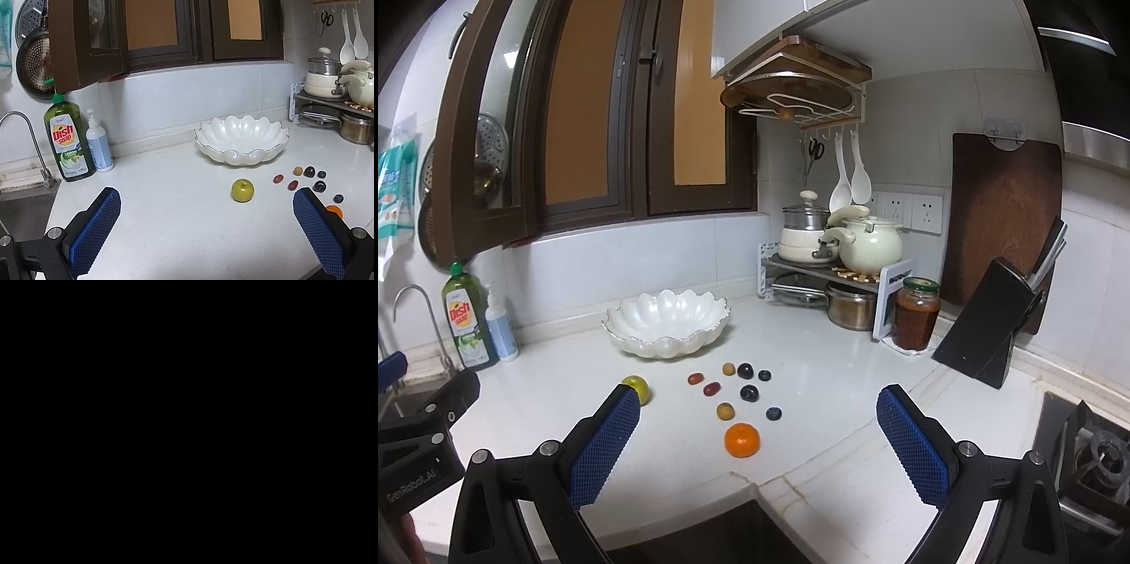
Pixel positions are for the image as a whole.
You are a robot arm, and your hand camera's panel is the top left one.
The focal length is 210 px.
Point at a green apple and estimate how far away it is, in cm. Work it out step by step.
Pixel: (242, 189)
Opposite edges: (230, 188), (254, 192)
Size in pixels = √((254 - 230)² + (192 - 188)²) = 24 px
Actual size ≈ 4.9 cm
Distance from the camera = focal length × actual size / size in pixels = 210 × 4.9 / 24 = 42.9 cm
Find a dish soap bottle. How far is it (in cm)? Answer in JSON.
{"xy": [68, 141], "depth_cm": 47.4}
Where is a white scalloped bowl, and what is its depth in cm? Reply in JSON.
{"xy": [242, 140], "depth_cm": 69.9}
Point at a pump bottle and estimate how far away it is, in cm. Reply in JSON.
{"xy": [99, 145], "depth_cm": 52.9}
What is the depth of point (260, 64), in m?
0.770
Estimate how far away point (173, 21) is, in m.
0.738
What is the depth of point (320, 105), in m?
0.887
